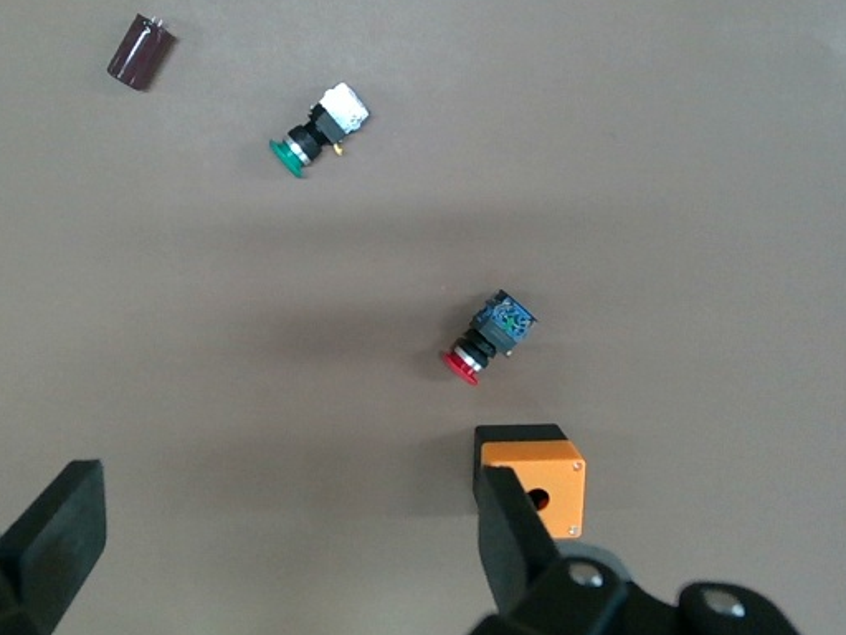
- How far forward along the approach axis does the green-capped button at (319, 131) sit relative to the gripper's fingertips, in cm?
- Approx. 35.0 cm.
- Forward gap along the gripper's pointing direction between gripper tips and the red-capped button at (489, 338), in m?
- 0.357 m or so.
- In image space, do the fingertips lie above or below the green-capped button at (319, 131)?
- The fingertips appear below the green-capped button at (319, 131) in the photo.
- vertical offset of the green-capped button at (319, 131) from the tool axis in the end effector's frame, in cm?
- You'd move 10.9 cm up.
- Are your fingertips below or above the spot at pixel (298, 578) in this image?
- In the image, the fingertips are above the spot at pixel (298, 578).
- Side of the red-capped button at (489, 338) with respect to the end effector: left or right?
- Right, that's it.
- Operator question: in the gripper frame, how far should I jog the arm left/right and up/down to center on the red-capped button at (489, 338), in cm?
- You'd move 13.8 cm right and 5.8 cm down.
